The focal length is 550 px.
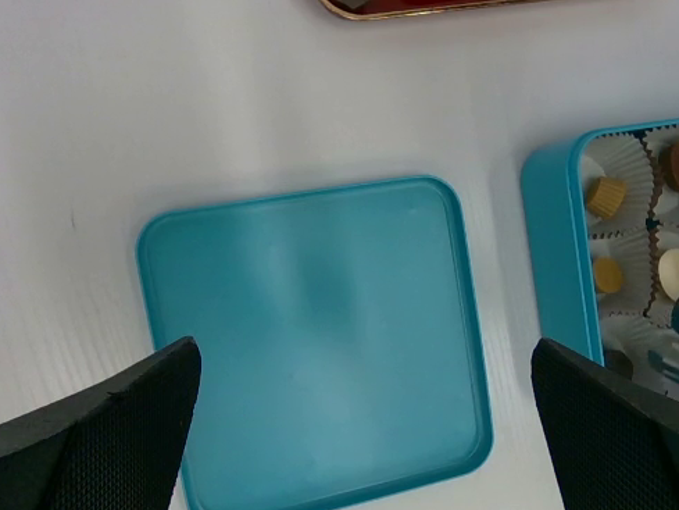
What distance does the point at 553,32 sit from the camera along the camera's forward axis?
1.124ft

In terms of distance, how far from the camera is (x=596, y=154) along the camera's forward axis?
1.091 ft

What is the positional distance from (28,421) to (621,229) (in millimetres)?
329

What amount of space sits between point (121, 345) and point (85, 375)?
25mm

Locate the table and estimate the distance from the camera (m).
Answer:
(70,117), 0.298 m

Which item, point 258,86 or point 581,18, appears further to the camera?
point 581,18

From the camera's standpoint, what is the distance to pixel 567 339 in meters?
0.31

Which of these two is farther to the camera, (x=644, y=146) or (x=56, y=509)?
(x=644, y=146)

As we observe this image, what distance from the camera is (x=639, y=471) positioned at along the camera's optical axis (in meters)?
0.09

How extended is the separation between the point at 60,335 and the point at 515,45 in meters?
0.31

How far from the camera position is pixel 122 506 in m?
0.10

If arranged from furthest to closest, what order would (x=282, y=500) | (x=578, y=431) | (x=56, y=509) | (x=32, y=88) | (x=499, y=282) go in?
(x=499, y=282), (x=282, y=500), (x=32, y=88), (x=578, y=431), (x=56, y=509)

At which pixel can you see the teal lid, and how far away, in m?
[314, 311], 0.318 m

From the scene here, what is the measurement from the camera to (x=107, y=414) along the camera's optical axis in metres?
0.10

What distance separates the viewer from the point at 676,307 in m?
0.33

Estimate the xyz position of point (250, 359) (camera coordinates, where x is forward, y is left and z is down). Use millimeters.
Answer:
(313, 50, 60)

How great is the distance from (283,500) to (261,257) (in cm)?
14.3

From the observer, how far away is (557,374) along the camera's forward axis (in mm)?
126

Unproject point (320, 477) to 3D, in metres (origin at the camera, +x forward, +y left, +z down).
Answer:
(0.319, 0.012, 0.132)
